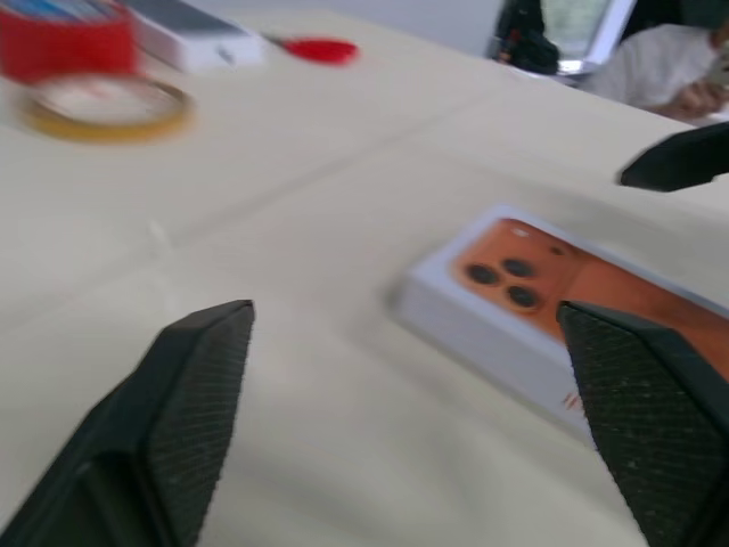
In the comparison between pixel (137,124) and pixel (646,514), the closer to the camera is pixel (646,514).
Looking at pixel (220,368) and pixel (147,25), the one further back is pixel (147,25).
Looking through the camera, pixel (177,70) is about 16.8 inches away.
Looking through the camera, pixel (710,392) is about 2.5 inches away.
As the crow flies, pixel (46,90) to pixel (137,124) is 3.4 inches.
